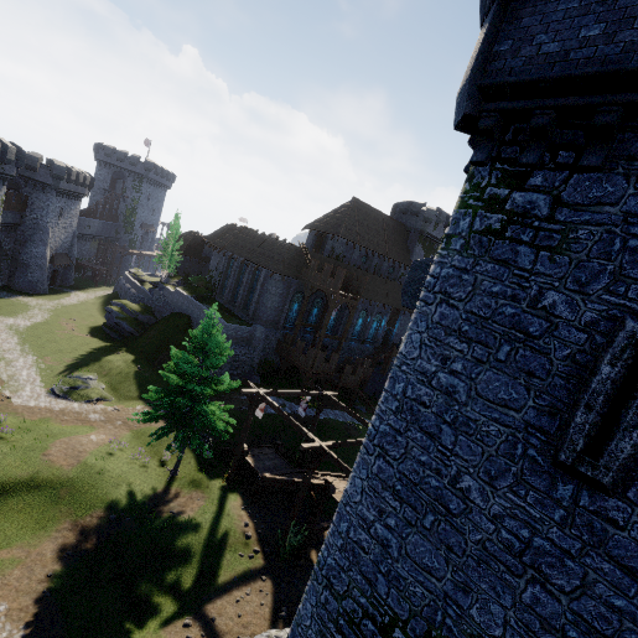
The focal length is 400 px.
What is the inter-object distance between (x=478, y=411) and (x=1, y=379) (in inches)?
1412

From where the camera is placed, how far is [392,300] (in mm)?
53650

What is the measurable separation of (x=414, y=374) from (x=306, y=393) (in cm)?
1882

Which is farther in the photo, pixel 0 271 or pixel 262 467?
pixel 0 271

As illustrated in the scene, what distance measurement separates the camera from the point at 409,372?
844cm

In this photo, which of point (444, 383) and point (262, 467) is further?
point (262, 467)

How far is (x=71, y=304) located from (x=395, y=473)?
5865cm

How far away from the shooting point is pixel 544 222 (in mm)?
6991

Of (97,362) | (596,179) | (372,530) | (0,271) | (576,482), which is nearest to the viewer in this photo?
(576,482)

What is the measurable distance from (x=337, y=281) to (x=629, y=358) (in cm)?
3192

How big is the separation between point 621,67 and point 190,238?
5954 centimetres

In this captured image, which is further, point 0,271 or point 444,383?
point 0,271

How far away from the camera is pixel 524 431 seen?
6617 millimetres

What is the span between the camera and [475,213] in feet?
26.1

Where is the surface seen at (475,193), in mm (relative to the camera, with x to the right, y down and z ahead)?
(3101, -2454, 8038)

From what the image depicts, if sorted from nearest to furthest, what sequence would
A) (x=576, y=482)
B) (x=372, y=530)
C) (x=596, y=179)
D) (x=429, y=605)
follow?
(x=576, y=482) → (x=596, y=179) → (x=429, y=605) → (x=372, y=530)

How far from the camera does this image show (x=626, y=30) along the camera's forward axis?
6.18 meters

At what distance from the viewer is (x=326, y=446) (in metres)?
19.7

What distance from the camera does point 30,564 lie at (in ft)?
53.9

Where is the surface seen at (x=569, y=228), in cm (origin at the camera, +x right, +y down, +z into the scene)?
(417, -148, 669)

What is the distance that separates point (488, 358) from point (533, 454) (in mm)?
1778

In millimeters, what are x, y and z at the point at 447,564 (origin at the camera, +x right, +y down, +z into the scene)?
(2431, 4631, 7150)

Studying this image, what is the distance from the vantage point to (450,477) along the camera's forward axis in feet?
24.3
